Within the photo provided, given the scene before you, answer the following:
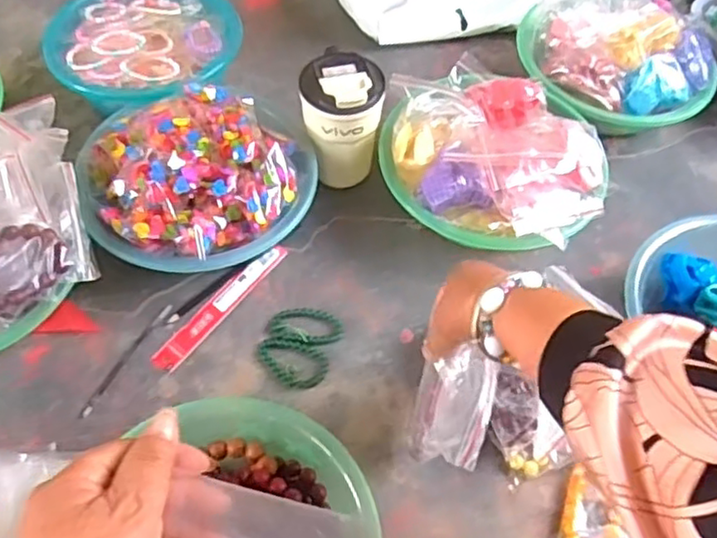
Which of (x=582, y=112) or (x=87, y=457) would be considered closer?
(x=87, y=457)

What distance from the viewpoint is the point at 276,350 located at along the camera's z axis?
2.100 ft

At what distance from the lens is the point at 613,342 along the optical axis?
13.32 inches

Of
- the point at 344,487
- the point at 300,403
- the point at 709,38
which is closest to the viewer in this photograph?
the point at 344,487

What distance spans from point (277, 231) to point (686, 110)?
50.9 cm

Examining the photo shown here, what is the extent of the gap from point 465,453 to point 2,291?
0.413m

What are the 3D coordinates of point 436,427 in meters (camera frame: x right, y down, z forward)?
(0.060, 0.123, 0.510)

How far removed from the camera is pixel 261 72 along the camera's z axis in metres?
0.852

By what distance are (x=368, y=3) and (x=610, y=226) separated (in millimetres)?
448

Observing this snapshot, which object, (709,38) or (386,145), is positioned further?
(709,38)

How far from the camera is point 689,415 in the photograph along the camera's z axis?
1.003 ft

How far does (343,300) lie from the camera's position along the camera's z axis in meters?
0.680

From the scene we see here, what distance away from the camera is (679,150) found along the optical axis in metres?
0.811

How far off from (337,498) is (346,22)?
2.160 feet

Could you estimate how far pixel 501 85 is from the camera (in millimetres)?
725

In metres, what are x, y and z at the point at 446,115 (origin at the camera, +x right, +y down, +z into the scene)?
(0.093, -0.162, 0.697)

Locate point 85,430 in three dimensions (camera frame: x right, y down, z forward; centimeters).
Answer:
(-25.0, 14.8, 60.1)

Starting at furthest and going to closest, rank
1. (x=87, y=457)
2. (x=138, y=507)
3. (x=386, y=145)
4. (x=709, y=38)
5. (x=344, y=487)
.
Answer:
(x=709, y=38) > (x=386, y=145) > (x=344, y=487) > (x=87, y=457) > (x=138, y=507)

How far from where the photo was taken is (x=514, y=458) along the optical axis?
0.585 m

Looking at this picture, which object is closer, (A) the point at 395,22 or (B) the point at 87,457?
(B) the point at 87,457

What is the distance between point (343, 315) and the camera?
2.206ft

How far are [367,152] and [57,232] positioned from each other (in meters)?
0.333

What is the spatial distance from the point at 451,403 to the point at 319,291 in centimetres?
22.6
